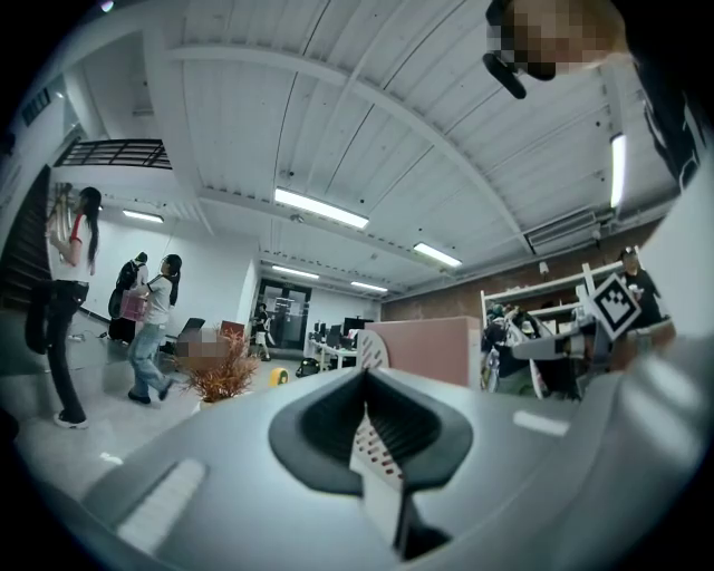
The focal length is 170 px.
Say whether the holder at pixel (430, 348) sits closer to the lens than point (324, 252) does.
A. No
B. Yes
B.
Now find how far point (480, 193) is from the holder at pixel (430, 348).
A. 408 cm
B. 261 cm
C. 166 cm
B.
Point (408, 254) — depth?
A. 86 cm
B. 717 cm
C. 175 cm
D. 354 cm
D.
Tell me if point (269, 225) is farther away than point (471, 369).
A. Yes
B. No
A.
Compared with point (480, 193), is point (449, 233) farther from the camera?
A. No
B. Yes
B.
Distance of point (510, 280) from the lens?
A. 320 cm
B. 664 cm
A.
